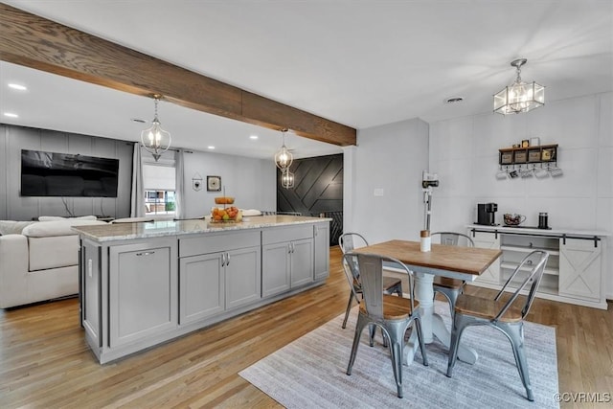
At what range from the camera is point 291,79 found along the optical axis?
3133 mm

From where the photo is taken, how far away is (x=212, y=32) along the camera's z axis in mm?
2240

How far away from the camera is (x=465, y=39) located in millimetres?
2334

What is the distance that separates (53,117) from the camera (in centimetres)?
445

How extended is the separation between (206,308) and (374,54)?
2.83m

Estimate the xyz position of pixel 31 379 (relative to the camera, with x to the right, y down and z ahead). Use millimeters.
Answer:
(-1922, 1224, 2008)

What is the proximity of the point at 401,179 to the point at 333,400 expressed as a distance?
3.78 m

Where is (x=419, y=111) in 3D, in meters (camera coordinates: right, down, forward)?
(1.67, -1.38, 4.27)

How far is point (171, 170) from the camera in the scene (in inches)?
288

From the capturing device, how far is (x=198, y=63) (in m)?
2.76

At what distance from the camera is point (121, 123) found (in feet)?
15.6

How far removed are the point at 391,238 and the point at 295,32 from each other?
3692mm

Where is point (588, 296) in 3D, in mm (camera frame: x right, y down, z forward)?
(3293, 1073, 3357)

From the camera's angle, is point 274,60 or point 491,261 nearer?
point 491,261

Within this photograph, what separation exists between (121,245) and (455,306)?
253 centimetres

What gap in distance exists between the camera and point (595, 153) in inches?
141

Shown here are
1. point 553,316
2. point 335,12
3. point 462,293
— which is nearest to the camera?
point 335,12

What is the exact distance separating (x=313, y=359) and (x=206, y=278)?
1248 mm

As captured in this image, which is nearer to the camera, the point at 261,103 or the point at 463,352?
the point at 463,352

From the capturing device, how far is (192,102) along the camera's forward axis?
2945 mm

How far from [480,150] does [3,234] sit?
6678mm

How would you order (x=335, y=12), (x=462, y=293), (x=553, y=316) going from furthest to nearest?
(x=553, y=316)
(x=462, y=293)
(x=335, y=12)
